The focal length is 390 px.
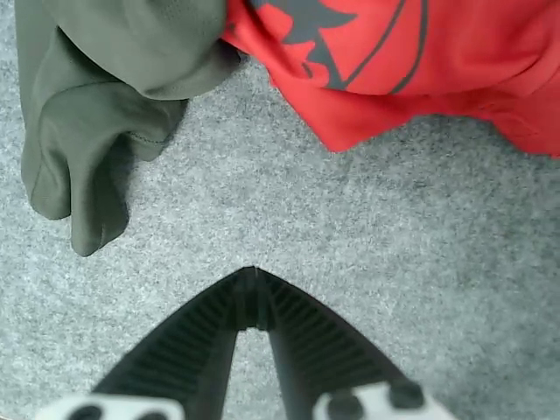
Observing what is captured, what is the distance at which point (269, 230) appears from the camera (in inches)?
9.32

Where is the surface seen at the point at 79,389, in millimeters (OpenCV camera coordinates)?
(-136, 121, 269)

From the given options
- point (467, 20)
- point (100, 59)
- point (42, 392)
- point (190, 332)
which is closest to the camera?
point (190, 332)

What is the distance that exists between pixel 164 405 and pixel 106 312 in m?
0.20

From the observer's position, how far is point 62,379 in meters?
0.27

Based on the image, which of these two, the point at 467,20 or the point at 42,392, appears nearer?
the point at 467,20

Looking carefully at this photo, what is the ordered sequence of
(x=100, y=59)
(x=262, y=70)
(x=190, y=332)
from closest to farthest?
(x=190, y=332) < (x=100, y=59) < (x=262, y=70)

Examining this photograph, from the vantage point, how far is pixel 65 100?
0.19 m

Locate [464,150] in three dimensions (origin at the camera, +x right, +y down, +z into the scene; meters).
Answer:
(0.103, -0.034, 0.221)

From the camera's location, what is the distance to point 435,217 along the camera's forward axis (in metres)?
0.23

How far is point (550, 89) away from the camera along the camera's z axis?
173mm

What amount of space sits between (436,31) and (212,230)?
15.6cm

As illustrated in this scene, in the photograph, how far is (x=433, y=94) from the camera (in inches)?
7.69

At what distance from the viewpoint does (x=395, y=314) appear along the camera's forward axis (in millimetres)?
243

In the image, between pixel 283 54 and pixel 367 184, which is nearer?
pixel 283 54

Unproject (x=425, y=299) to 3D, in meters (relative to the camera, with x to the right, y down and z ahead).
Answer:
(0.089, 0.054, 0.241)

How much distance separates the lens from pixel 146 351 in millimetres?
92

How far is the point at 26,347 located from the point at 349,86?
0.864ft

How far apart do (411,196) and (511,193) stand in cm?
5.5

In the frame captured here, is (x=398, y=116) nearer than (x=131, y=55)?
No

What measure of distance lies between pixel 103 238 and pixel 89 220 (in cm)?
1.9

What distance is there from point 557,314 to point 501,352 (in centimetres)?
4.0

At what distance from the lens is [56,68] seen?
19.2cm
